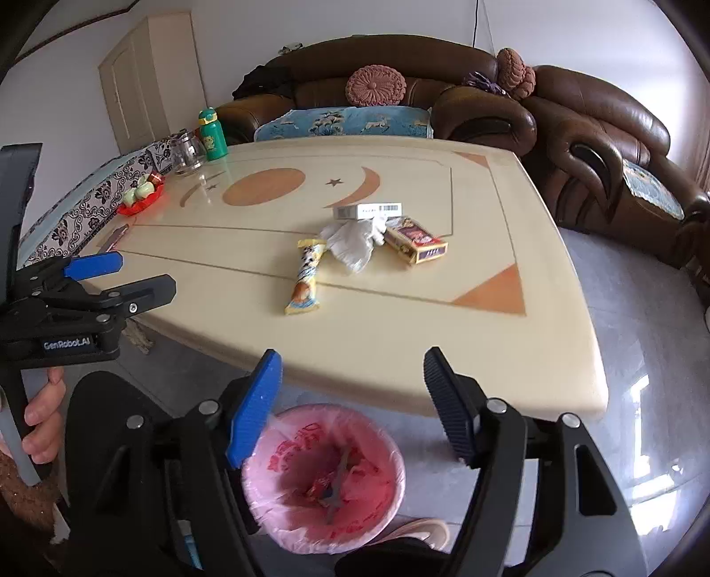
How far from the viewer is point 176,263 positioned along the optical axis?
41.3 cm

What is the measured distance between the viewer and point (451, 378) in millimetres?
87

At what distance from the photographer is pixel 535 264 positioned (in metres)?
0.341

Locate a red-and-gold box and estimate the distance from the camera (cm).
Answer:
(415, 245), 33.6 cm

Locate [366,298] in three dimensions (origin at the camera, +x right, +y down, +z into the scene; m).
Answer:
(0.013, 0.015, 0.326)

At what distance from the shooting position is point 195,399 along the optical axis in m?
0.702

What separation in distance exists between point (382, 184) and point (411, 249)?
25.2cm

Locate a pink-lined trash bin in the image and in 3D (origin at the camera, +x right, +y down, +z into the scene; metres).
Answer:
[323,476], at (-0.066, 0.395, 0.462)

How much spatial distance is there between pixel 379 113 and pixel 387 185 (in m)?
0.893

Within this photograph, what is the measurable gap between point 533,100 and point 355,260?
167.0 cm

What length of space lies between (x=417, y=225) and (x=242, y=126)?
1.413 meters

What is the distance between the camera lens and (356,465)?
0.459m

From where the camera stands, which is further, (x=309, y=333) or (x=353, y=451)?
(x=353, y=451)

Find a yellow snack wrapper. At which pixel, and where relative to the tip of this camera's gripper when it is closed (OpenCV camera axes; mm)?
(306, 278), offset (-59, -46, 189)

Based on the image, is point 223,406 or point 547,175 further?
point 547,175

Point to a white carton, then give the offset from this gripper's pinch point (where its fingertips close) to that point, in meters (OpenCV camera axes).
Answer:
(368, 211), offset (0.016, -0.137, 0.230)

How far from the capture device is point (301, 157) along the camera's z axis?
2.255 ft

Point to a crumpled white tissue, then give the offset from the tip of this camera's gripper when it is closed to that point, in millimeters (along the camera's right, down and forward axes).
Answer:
[352, 242], offset (-5, -93, 227)

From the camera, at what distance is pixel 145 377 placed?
75.1cm

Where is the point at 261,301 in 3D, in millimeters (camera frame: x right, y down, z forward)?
(-120, 20, 335)

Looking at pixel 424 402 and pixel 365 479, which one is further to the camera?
pixel 365 479

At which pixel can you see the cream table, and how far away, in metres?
[488,249], 0.371 metres

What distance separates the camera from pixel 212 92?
1.937 metres
